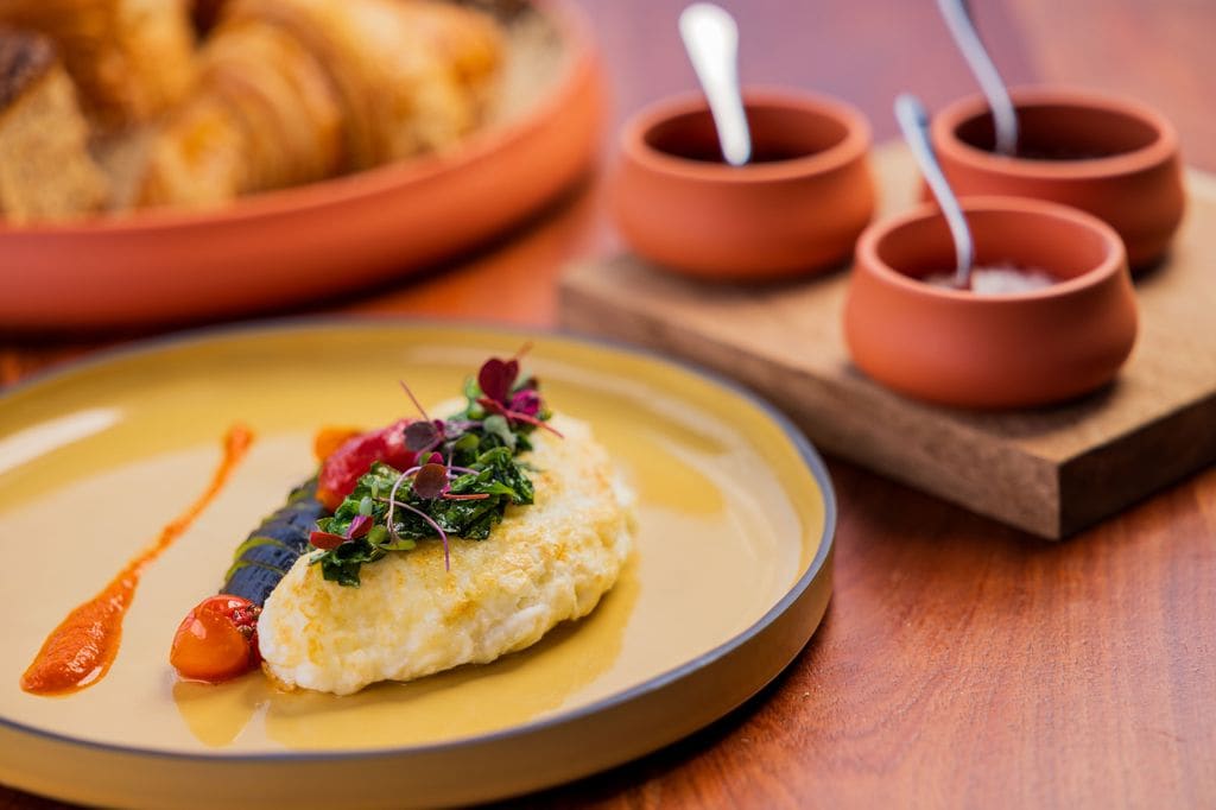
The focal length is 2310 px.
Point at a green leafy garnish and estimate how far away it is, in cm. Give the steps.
Location: (439, 479)
Opposite edges: (322, 574), (539, 397)
Apparent size = sqrt((539 - 322)**2 + (574 - 397)**2) = 280 px
True size ~ 6.5 cm
Depth = focal length * true size / apparent size = 2310 * 6.5 / 280 = 53.6 cm
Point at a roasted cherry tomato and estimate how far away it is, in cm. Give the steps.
Location: (361, 461)
Opposite edges: (316, 493), (411, 419)
Apparent size = sqrt((411 - 316)**2 + (493 - 419)**2) = 120 px
True size ~ 2.9 cm
Depth = focal length * true size / apparent size = 2310 * 2.9 / 120 = 55.8 cm
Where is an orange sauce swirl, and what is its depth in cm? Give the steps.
Location: (111, 605)
Opposite edges: (40, 693), (249, 432)
Apparent size = sqrt((249 - 40)**2 + (693 - 432)**2) = 334 px
True size ~ 7.8 cm
Depth = focal length * true size / apparent size = 2310 * 7.8 / 334 = 53.9 cm
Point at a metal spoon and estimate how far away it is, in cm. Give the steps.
Location: (936, 183)
Opposite edges: (905, 93), (970, 288)
Apparent size = sqrt((970 - 905)**2 + (288 - 93)**2) = 206 px
True size ~ 5.7 cm
Depth = focal length * true size / apparent size = 2310 * 5.7 / 206 = 63.9 cm
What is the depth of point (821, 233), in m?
0.68
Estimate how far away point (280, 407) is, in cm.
65.1
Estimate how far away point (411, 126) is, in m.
0.78
